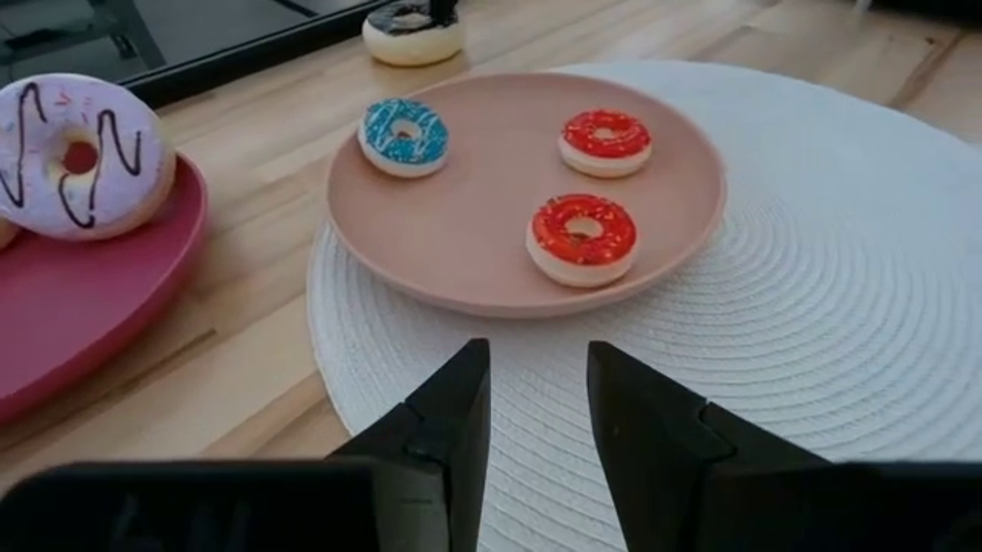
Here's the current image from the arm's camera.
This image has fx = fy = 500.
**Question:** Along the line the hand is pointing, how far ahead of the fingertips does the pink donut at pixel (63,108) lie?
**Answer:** 15.5 cm

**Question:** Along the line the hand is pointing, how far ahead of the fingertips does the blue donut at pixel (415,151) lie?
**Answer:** 17.6 cm

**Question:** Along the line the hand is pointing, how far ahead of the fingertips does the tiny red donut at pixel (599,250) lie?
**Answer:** 10.6 cm

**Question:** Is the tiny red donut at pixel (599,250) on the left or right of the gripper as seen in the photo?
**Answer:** right

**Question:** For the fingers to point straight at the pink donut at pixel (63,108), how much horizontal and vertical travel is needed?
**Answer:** 22.0 cm to the left, 5.3 cm up

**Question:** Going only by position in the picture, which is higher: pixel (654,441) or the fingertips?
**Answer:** the fingertips

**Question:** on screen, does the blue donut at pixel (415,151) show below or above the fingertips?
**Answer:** above

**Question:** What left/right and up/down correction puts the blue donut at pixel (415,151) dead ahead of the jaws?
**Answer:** 5.4 cm to the left, 3.0 cm up

